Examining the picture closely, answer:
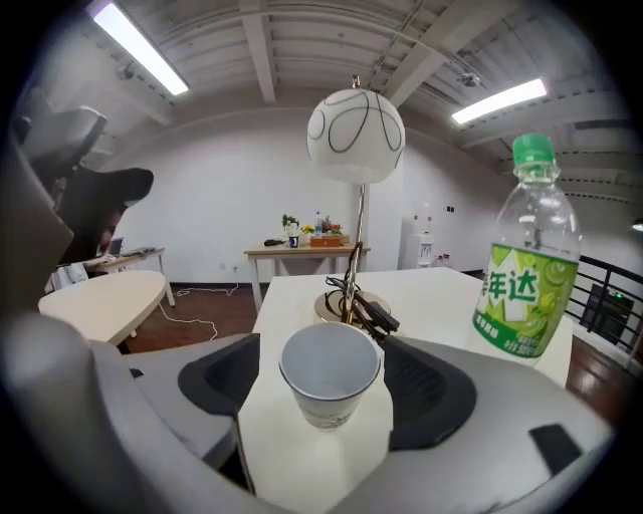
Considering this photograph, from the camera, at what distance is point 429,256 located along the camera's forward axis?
202.6 centimetres

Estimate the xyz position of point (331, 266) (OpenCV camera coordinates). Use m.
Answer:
(0.126, 0.114, 2.330)

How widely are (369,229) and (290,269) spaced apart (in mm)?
1284

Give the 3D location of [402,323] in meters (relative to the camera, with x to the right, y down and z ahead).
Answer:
(0.169, 0.138, 0.286)

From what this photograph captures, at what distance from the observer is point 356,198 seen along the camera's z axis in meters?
2.152

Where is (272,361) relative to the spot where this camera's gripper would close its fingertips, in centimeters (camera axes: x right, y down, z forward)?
(-7.4, 11.3, 10.4)

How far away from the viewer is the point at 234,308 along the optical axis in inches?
64.95

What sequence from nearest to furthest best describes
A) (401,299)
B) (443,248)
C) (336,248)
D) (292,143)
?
(401,299), (336,248), (292,143), (443,248)

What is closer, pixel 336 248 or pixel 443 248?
pixel 336 248

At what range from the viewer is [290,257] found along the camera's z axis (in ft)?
3.860

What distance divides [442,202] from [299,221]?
2746mm

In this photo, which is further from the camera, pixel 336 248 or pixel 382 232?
pixel 382 232

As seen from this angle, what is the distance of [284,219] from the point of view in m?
1.674

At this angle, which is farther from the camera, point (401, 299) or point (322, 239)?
point (322, 239)

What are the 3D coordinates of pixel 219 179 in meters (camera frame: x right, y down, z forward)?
(-1.464, -1.136, 1.745)

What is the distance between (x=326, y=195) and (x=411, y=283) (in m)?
1.903

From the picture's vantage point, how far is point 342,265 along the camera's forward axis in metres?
2.322

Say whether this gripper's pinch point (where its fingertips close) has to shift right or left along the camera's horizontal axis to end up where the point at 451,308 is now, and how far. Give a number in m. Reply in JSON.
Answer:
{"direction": "right", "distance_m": 0.349}

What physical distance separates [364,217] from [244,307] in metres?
2.012

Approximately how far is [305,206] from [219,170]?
1374mm

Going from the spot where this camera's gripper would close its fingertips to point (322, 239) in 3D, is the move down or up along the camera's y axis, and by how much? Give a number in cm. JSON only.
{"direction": "up", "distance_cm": 22.2}

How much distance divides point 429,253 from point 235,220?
9.499 feet

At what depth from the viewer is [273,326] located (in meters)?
0.291

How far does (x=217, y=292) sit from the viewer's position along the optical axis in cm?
199.9

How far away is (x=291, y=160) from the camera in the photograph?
1861 mm

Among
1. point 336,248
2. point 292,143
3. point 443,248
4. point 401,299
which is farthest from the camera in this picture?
point 443,248

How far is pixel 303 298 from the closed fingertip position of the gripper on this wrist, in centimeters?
30.0
